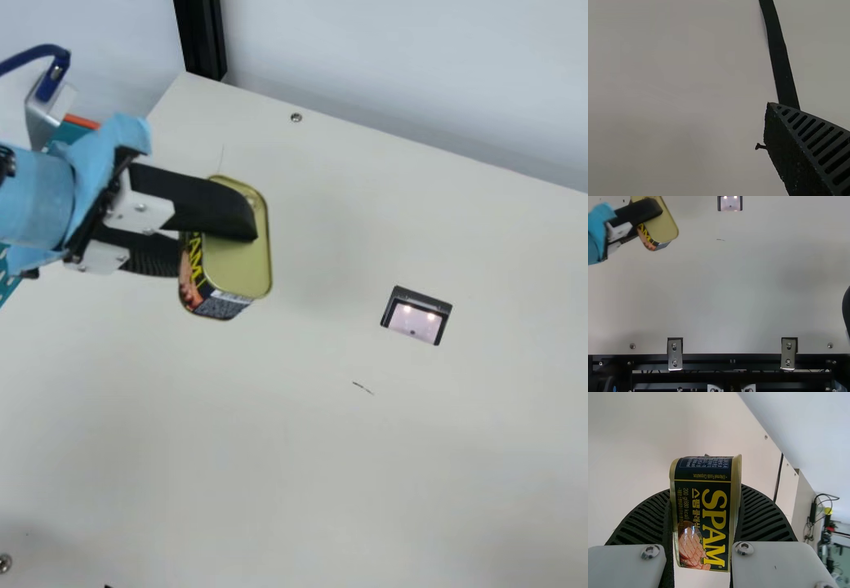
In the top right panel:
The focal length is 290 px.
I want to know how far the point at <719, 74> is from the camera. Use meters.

Looks like 0.378 m.

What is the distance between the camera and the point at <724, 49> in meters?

Maybe 0.409 m.

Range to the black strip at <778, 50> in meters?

The depth is 0.417 m.

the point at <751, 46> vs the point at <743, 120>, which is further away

It's the point at <751, 46>.

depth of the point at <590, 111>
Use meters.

Somewhere near 0.322 m.

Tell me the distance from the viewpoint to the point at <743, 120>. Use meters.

It's 0.333 m away.

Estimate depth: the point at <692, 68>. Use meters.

Maybe 0.380 m.

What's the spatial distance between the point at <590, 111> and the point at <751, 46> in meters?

About 0.236 m, straight-line.

